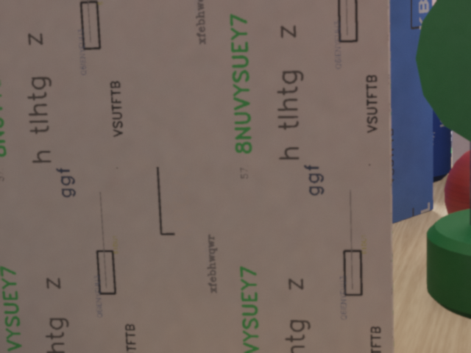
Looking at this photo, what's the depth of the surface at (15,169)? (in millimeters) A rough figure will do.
about 415 millimeters

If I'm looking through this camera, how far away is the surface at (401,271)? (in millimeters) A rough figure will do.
about 588 millimeters

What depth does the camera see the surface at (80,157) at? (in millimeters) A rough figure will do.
about 411 millimeters

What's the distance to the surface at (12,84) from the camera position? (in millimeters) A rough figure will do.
about 409 millimeters

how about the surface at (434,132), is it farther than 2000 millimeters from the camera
no

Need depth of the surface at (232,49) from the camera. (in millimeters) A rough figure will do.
about 395 millimeters

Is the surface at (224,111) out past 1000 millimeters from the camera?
no

